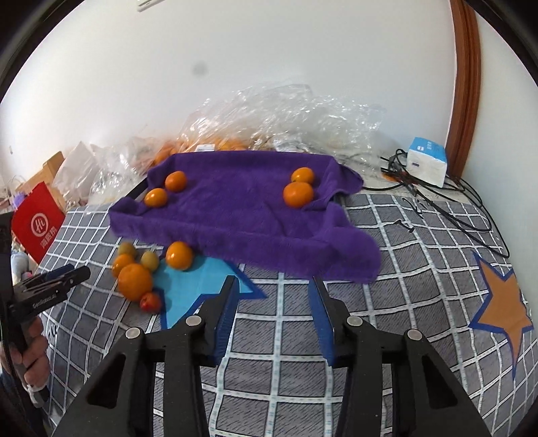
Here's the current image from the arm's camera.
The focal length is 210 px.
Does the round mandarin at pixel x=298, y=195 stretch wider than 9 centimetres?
No.
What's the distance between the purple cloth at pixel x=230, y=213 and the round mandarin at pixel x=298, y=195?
9.3 centimetres.
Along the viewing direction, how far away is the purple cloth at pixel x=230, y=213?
27.6 centimetres.
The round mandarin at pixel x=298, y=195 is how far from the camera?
26.0 centimetres.
